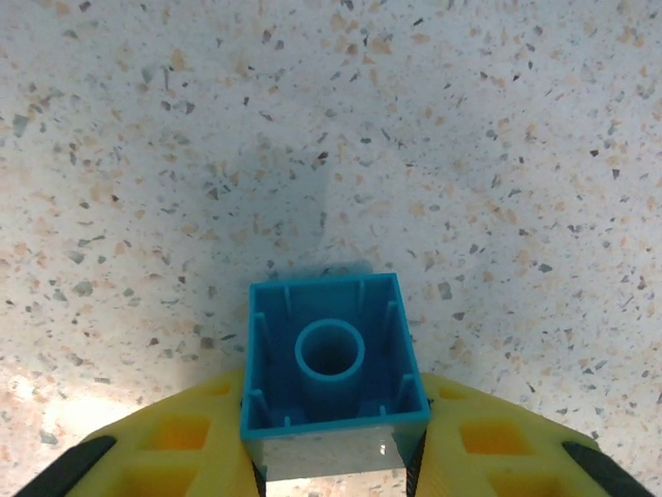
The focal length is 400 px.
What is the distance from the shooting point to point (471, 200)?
9.9cm

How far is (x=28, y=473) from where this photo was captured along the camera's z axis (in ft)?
0.294

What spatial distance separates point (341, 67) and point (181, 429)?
0.264ft

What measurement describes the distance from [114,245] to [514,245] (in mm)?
96

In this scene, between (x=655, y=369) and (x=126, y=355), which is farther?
(x=655, y=369)

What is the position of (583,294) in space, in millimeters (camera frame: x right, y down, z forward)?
(68, 13, 108)

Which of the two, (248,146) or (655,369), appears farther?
(655,369)

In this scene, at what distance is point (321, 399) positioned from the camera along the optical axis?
8.0 cm

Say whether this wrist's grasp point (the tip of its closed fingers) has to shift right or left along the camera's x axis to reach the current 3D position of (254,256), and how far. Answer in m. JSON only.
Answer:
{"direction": "left", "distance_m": 0.019}

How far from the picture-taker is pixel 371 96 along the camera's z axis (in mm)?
93

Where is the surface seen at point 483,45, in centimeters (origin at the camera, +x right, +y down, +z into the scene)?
(3.6, -4.8, 9.5)

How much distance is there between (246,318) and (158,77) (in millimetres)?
56

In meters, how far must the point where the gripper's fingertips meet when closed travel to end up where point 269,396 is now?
0.017

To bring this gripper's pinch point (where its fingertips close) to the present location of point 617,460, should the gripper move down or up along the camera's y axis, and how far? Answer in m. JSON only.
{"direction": "down", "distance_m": 0.028}

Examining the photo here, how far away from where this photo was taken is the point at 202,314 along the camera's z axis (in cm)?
9.2

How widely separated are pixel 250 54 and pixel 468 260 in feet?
0.231

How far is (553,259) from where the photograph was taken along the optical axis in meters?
0.105

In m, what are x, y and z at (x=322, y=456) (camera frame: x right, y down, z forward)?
(-0.002, 0.040, 0.077)

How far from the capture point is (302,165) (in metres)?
0.092

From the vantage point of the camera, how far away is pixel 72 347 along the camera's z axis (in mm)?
88

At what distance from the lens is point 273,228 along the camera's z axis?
0.303 ft

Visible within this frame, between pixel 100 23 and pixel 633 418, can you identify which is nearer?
pixel 100 23

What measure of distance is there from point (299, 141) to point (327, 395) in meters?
0.055

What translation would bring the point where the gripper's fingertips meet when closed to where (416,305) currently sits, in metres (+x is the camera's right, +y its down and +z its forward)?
(0.020, -0.020, 0.007)

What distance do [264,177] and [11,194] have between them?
0.052 metres
